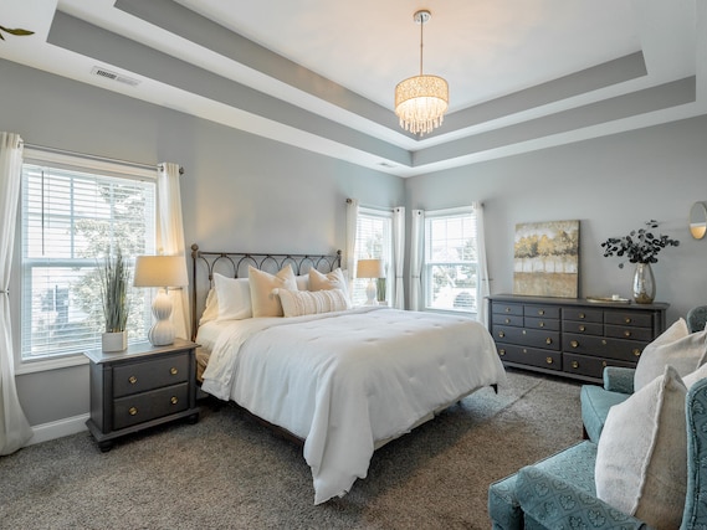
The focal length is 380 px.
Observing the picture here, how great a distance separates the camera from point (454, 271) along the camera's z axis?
5637 millimetres

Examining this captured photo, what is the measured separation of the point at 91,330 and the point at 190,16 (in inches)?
100

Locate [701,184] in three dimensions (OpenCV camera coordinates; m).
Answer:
(3.40, -0.79, 3.75)

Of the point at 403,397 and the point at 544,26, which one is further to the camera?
the point at 544,26

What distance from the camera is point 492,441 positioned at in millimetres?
2794

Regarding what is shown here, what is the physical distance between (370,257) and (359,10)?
11.0 feet

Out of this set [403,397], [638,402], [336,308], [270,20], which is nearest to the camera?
[638,402]

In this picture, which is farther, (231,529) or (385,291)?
(385,291)

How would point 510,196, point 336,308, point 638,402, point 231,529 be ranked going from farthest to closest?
1. point 510,196
2. point 336,308
3. point 231,529
4. point 638,402

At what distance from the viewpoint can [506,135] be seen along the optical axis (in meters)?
4.53

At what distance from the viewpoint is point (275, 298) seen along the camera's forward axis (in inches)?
140

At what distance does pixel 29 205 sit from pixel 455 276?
4874 millimetres

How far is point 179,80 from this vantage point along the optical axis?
3.05 metres

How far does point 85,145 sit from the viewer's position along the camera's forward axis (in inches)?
116

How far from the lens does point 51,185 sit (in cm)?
285

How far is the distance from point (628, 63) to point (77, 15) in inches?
174

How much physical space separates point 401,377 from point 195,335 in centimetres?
212

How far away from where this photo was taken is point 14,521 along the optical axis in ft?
6.25

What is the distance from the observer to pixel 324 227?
4858 millimetres

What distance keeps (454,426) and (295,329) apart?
4.89 feet

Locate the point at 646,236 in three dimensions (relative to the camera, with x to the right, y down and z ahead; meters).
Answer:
(3.03, -0.30, 3.96)

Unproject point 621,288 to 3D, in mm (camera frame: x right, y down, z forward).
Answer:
(2919, 256, 4167)

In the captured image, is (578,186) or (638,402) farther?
(578,186)
